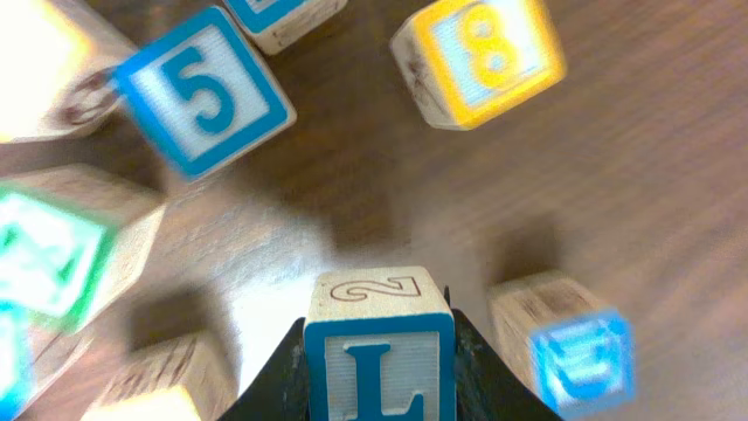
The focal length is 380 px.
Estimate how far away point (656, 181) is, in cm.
14.4
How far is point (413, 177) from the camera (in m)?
0.131
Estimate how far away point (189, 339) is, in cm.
13.1
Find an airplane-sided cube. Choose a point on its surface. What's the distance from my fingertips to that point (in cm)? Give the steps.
Where the fingertips would meet: pixel (369, 348), depth ≈ 9.5 cm
Airplane-sided cube: pixel (380, 321), depth ≈ 7.3 cm
Ahead = object depth − fingertip depth = 7.3 − 9.5 = -2.2 cm
Right of the fingertips ≈ 0.2 cm
Down from the fingertips ≈ -1.3 cm
Straight-line distance = √(ahead² + right² + down²) = √((-2.2)² + 0.2² + (-1.3)²) = 2.6 cm
